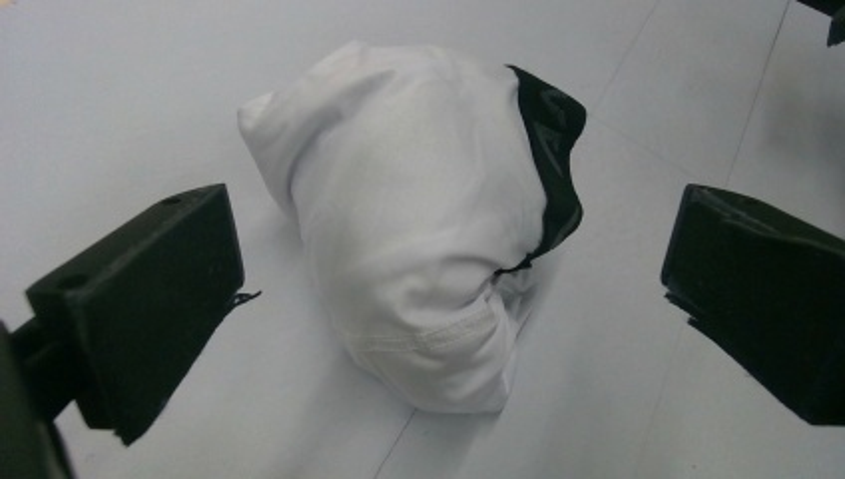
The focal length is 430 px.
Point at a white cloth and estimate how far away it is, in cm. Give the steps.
Location: (389, 142)
Edge pixels: (314, 279), (535, 172)
Span in the image = √((535 - 314)² + (279 - 172)²) = 246 px
Real span ≈ 8.5 cm
Distance from the camera = focal length · real span / span in the image = 430 · 8.5 / 246 = 14.9 cm
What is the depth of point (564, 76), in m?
0.283
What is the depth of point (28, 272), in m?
0.178
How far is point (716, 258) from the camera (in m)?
0.076
